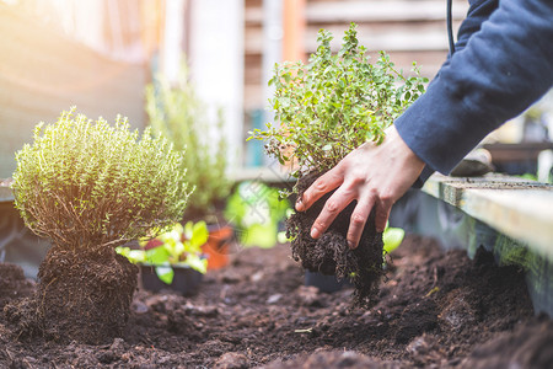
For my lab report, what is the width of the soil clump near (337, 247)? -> Roughly 3.4 in
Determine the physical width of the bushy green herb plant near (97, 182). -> Roughly 7.0 in
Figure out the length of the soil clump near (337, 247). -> Roughly 5.5 in
